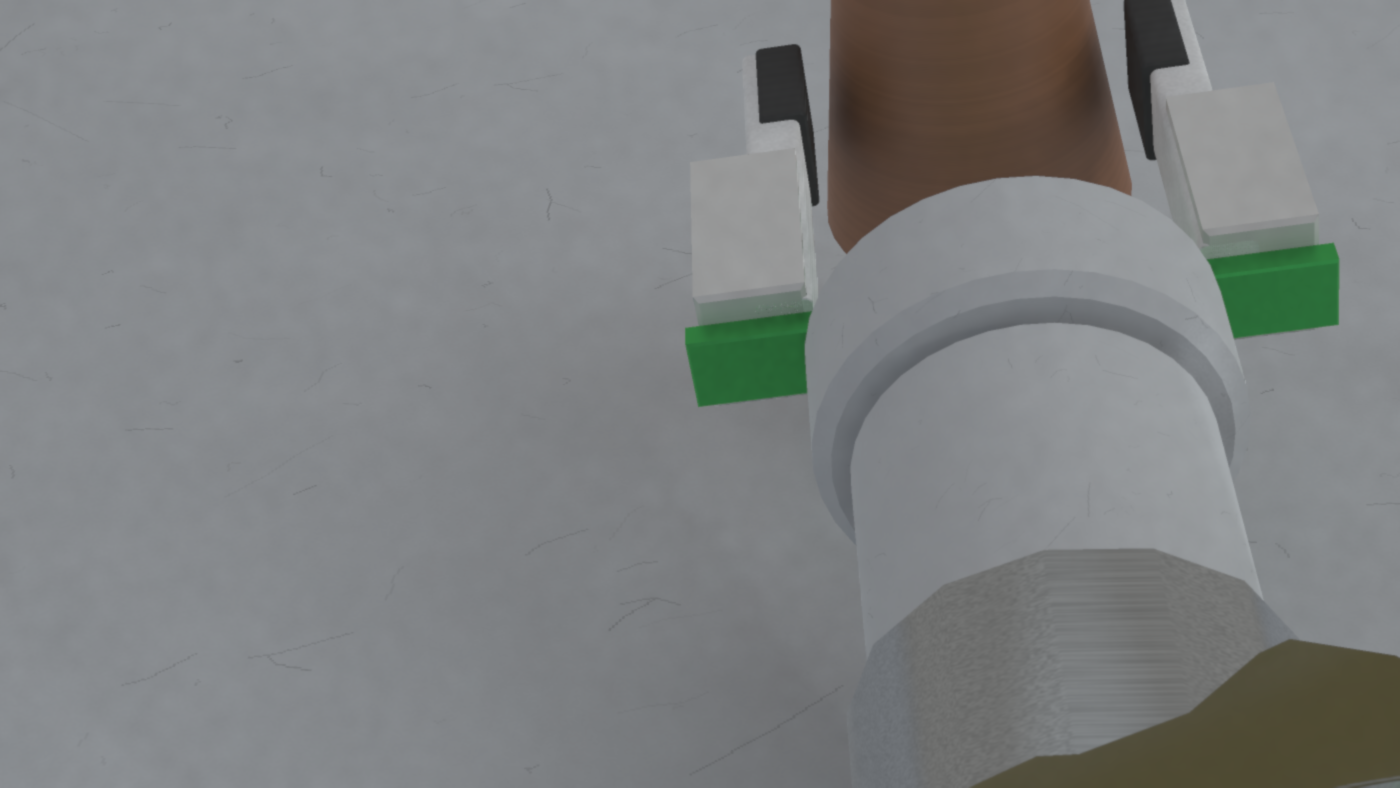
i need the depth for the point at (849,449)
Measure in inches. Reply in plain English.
Roughly 17.5 inches from the viewpoint.
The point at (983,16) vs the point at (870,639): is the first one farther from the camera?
yep
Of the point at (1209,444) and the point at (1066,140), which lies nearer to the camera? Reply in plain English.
Looks like the point at (1209,444).
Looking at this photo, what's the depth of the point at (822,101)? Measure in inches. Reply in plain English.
Close to 28.9 inches.
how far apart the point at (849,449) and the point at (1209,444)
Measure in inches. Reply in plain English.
My estimate is 2.5 inches.
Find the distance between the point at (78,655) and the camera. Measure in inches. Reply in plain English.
Approximately 19.8 inches.
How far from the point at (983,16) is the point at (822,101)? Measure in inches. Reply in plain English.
8.9 inches or so.
